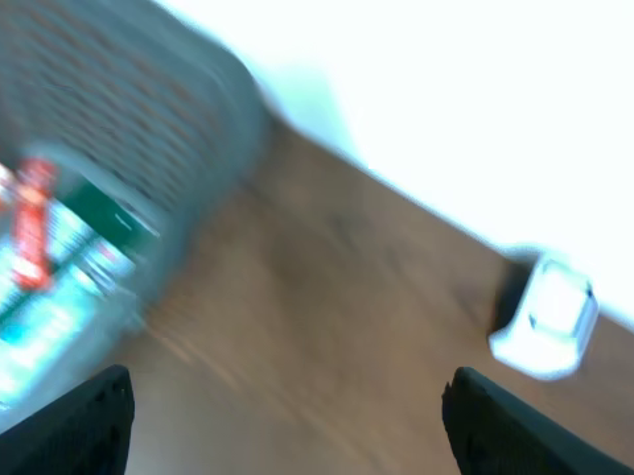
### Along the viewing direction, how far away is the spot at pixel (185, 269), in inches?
19.3

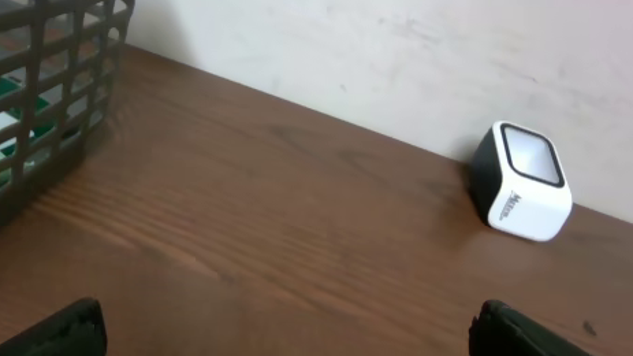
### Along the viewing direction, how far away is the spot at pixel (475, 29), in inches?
21.7

